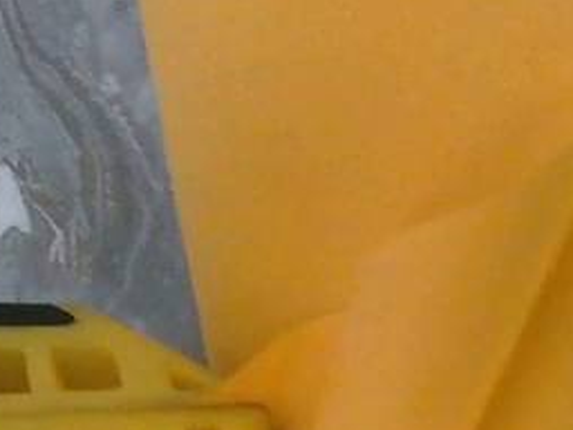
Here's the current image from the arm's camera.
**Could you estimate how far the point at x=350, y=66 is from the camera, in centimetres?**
Approximately 12.9 centimetres.

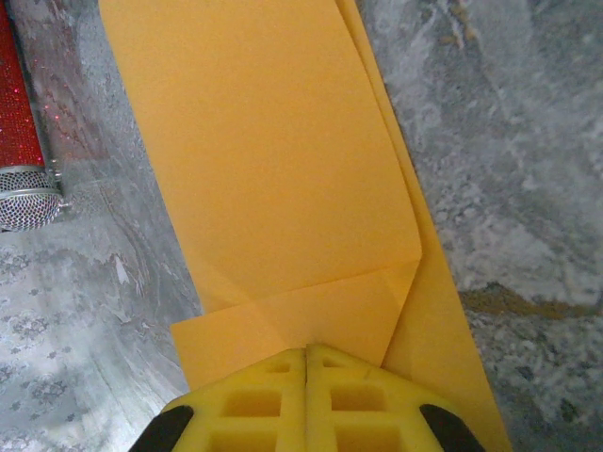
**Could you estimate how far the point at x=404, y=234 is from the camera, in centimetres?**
Approximately 6.6 centimetres.

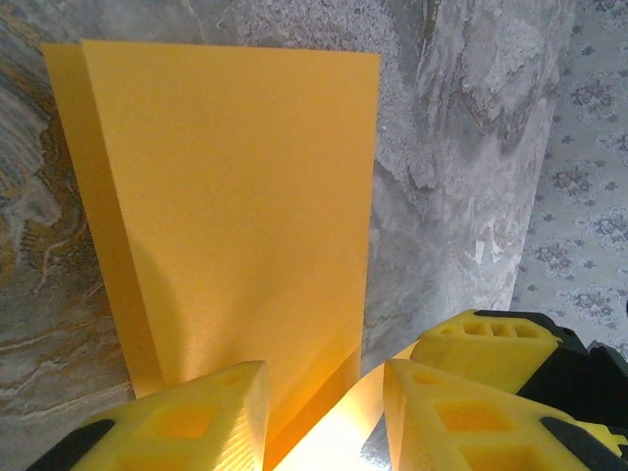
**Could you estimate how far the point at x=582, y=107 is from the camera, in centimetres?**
Approximately 51.8 centimetres.

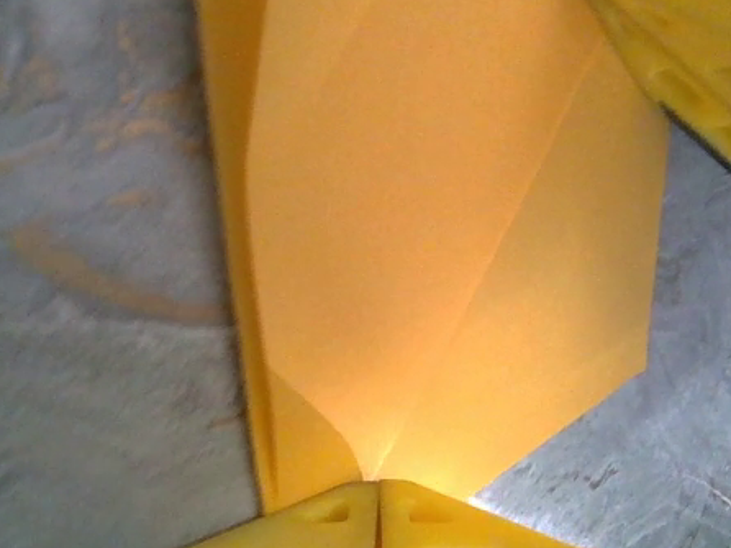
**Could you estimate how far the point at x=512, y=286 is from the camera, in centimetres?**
Approximately 10.4 centimetres.

